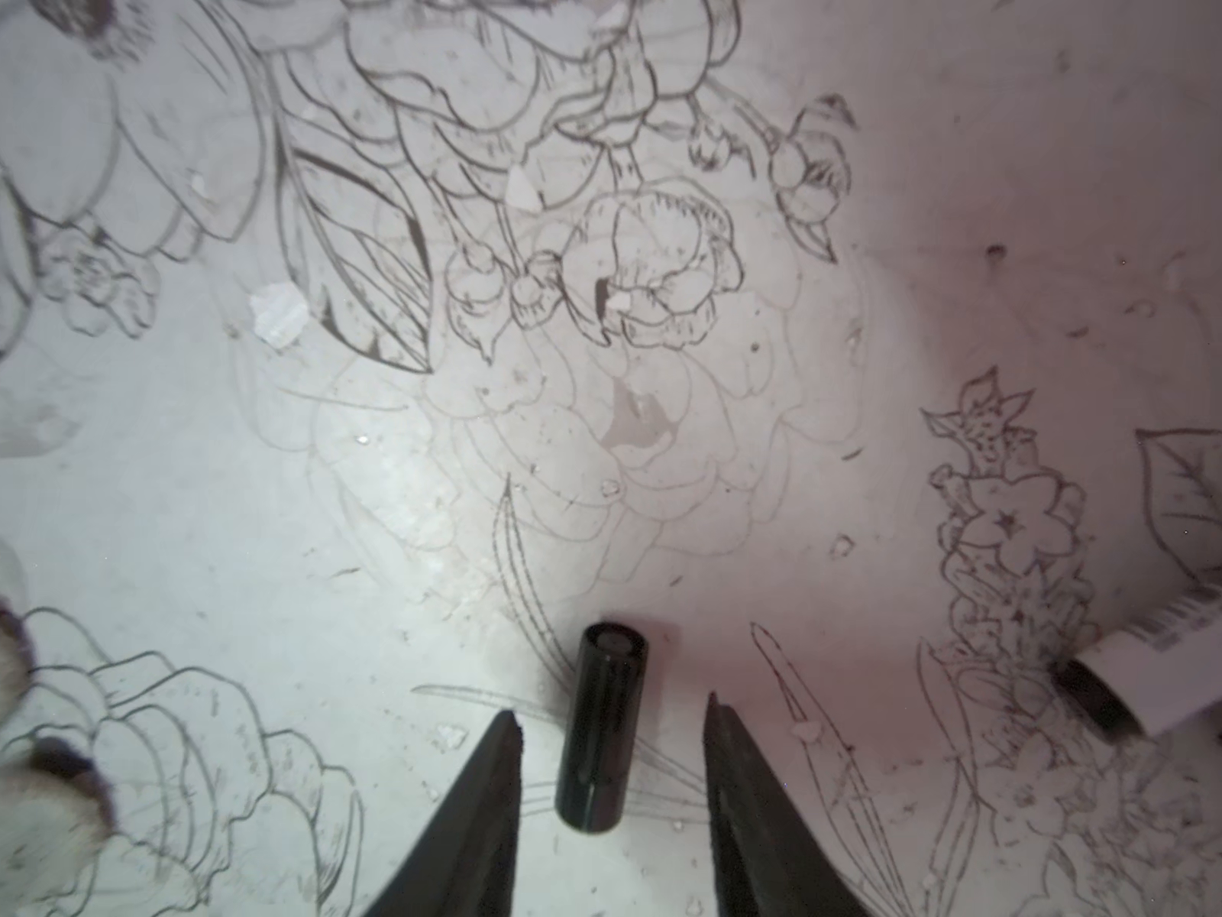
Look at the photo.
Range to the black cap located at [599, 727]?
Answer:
Roughly 97 millimeters.
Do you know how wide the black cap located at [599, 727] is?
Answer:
Close to 13 millimeters.
